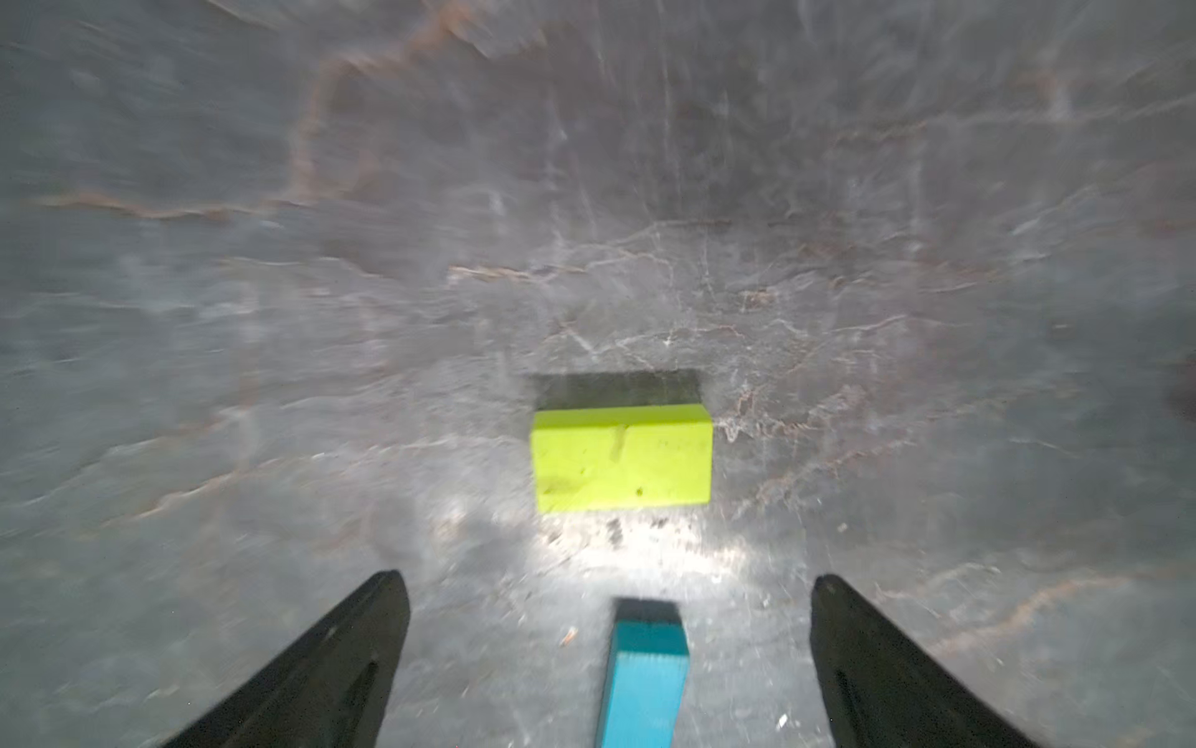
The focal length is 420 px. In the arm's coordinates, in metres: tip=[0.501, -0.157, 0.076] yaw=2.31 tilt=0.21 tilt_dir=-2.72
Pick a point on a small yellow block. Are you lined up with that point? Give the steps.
Small yellow block: pixel (612, 458)
Spot straight below the gripper: (594, 486)
Offset right in the picture ≈ 0.006 m
Offset up in the picture ≈ 0.009 m
Picture right, in the arm's axes = (cos(yaw), sin(yaw)) = (cos(2.31), sin(2.31)) = (-0.674, 0.739)
Picture up, in the arm's axes = (-sin(yaw), cos(yaw)) = (-0.739, -0.674)
Move = offset right · picture right + offset up · picture up = 0.006 · (-0.674, 0.739) + 0.009 · (-0.739, -0.674) = (-0.011, -0.002) m
Target = tip + move = (0.501, -0.157) + (-0.011, -0.002) = (0.490, -0.159) m
Length of the move = √((-0.011)² + (-0.002)²) = 0.011 m
Lined up (within 0.02 m)? 0.011 < 0.02, so yes
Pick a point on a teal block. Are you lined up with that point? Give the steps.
Teal block: pixel (650, 652)
Spot straight below the gripper: (594, 486)
Offset right in the picture ≈ 0.021 m
Offset up in the picture ≈ -0.071 m
Picture right, in the arm's axes = (cos(yaw), sin(yaw)) = (cos(2.31), sin(2.31)) = (-0.674, 0.739)
Picture up, in the arm's axes = (-sin(yaw), cos(yaw)) = (-0.739, -0.674)
Move = offset right · picture right + offset up · picture up = 0.021 · (-0.674, 0.739) + (-0.071) · (-0.739, -0.674) = (0.038, 0.063) m
Target = tip + move = (0.501, -0.157) + (0.038, 0.063) = (0.539, -0.094) m
Length of the move = √(0.038² + 0.063²) = 0.074 m
Lined up (within 0.02 m)? 0.074 ≥ 0.02, so no
